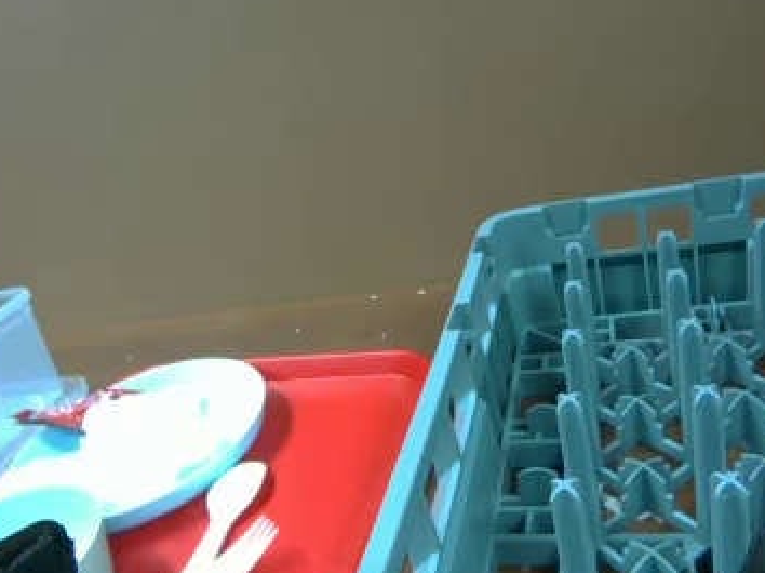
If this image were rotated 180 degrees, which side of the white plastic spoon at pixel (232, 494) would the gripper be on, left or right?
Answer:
left
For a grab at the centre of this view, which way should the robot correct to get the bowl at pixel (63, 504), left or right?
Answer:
left
